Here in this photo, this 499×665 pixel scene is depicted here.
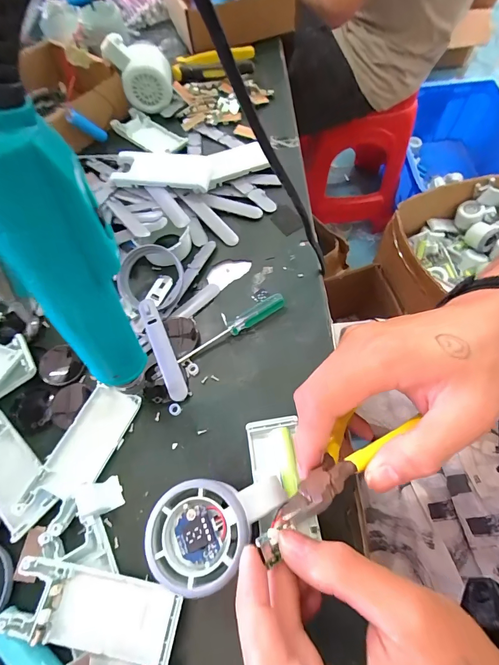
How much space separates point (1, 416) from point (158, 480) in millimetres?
138

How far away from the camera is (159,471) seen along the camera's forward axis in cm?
25.9

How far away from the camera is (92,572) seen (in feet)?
0.729

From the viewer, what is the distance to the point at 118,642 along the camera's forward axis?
0.677 feet

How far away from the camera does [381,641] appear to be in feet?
0.487

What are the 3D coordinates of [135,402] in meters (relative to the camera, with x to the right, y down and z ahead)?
(-0.091, 0.056, 0.272)

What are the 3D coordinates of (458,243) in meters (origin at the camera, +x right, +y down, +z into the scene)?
(0.522, -0.221, 0.851)

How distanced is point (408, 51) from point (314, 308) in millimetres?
779

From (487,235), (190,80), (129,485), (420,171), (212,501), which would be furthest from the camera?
(420,171)

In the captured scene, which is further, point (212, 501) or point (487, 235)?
point (487, 235)

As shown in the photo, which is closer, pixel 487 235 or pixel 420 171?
pixel 487 235

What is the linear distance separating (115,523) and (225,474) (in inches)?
3.37

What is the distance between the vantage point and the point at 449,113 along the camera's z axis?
4.366ft

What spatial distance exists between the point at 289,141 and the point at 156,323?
27.1 cm

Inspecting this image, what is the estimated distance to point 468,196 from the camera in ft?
2.697

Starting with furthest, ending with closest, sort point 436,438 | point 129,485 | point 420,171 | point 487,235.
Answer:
1. point 420,171
2. point 487,235
3. point 129,485
4. point 436,438

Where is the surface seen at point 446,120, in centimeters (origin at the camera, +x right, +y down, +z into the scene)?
(78.2, -84.0, 136.0)

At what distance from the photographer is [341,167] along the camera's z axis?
4.679ft

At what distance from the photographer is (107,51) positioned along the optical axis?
0.400 meters

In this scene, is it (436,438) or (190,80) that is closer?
(436,438)

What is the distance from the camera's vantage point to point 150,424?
0.272 meters

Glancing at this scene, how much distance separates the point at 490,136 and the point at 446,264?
0.932 metres

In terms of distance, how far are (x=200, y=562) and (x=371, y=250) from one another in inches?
50.44
